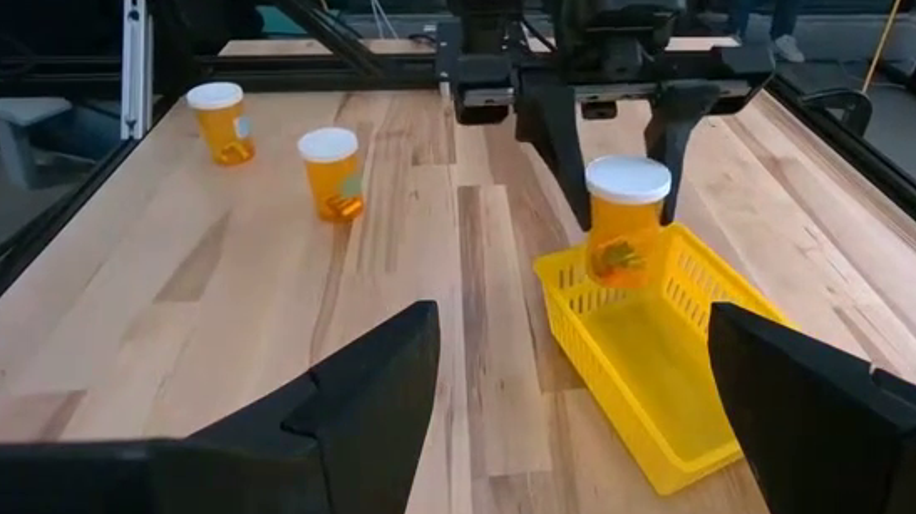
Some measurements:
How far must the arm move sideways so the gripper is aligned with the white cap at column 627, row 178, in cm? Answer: 3.9 cm to the right
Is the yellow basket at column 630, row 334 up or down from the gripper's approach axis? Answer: down
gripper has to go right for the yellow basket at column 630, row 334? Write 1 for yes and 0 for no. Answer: 1
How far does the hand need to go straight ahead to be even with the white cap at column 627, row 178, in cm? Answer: 17.9 cm
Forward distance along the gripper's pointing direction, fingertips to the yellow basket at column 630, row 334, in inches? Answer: 8.8 in
